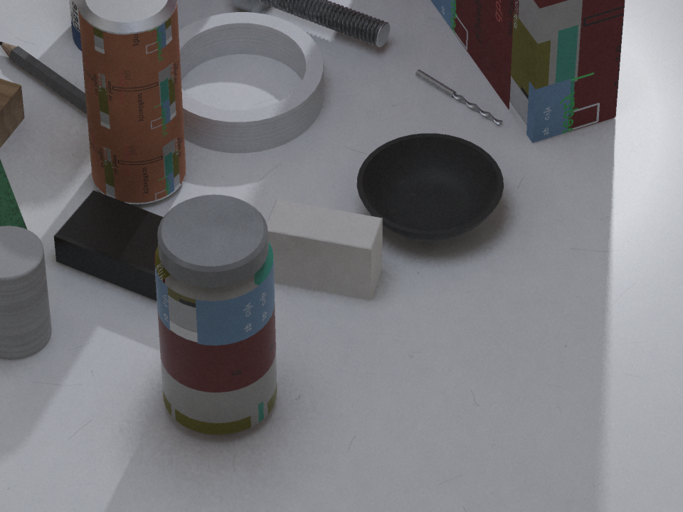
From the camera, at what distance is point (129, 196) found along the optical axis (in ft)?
5.729

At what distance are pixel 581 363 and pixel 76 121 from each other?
0.340 metres

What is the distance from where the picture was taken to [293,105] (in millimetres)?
1778

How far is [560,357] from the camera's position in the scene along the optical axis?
65.81 inches

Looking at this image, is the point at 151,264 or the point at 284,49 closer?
the point at 151,264

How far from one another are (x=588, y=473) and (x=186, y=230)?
9.64 inches

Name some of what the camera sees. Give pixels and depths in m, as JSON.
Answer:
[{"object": "jar", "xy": [216, 314], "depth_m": 1.562}]

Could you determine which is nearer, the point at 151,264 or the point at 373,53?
the point at 151,264

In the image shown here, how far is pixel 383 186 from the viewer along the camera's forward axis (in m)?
1.753

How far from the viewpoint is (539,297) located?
1703 millimetres

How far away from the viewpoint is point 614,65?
1.774 m

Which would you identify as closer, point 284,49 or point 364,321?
point 364,321

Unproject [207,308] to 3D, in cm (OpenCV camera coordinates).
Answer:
(-6.7, 2.6, 155.9)

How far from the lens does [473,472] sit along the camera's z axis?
161.4 centimetres

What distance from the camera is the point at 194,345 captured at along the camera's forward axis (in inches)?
62.22

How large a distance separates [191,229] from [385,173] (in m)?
0.220

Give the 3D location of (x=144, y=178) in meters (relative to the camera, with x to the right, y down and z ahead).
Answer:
(-0.109, -0.043, 1.737)

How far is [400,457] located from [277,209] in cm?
16.3
